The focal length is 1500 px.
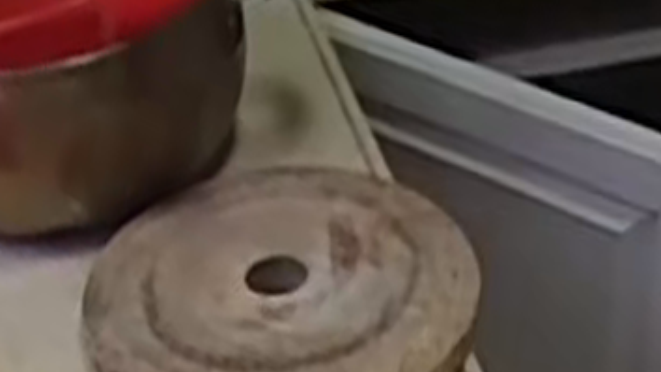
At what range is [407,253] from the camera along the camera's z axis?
2.743ft

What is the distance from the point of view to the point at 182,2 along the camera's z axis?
2.680 ft

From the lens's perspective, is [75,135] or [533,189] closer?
[75,135]

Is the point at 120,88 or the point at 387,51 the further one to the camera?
the point at 387,51

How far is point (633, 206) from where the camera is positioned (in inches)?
44.04

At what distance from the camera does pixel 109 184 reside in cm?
88.7

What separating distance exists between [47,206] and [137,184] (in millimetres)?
55

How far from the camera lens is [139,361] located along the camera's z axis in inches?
29.99

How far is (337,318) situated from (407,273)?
5.4 cm

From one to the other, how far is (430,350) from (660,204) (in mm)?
376

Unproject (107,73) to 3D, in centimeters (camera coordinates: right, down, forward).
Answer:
(-13.4, -6.8, 89.6)

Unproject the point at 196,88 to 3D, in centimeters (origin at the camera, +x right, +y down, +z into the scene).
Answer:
(-8.1, -5.9, 90.0)

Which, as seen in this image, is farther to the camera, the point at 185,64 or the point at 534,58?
the point at 534,58

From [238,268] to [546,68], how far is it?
0.817 metres

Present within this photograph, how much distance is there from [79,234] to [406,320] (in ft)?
0.751

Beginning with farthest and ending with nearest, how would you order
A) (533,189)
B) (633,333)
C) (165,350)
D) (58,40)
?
(633,333) > (533,189) > (58,40) > (165,350)

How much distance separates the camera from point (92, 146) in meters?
0.873

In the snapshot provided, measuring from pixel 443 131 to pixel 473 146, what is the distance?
0.030 m

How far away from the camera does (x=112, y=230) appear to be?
0.903m

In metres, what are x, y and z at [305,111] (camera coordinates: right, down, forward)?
(-0.017, -0.051, 1.021)

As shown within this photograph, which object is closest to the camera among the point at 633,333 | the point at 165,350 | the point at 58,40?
the point at 165,350

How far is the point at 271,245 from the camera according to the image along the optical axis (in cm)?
83.9

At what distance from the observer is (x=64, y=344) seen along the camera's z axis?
797 mm
